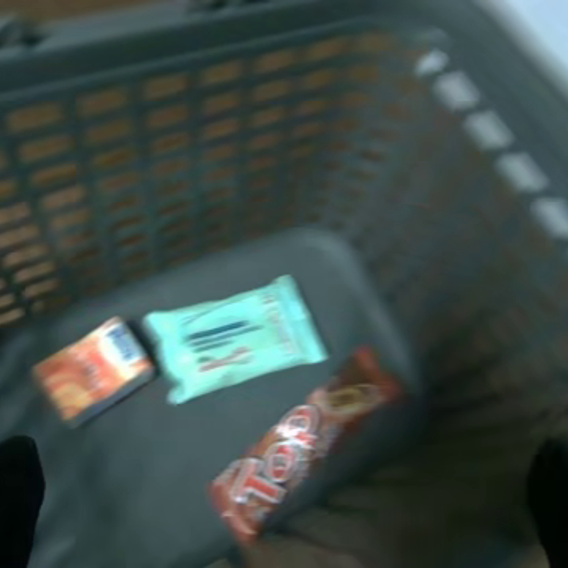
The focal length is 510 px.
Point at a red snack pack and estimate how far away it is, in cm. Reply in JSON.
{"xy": [251, 488], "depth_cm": 38.0}
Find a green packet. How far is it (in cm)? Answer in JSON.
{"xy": [231, 340], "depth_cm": 42.8}
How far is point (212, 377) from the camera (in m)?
0.412
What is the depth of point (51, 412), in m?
0.400
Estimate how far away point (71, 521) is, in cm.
36.9
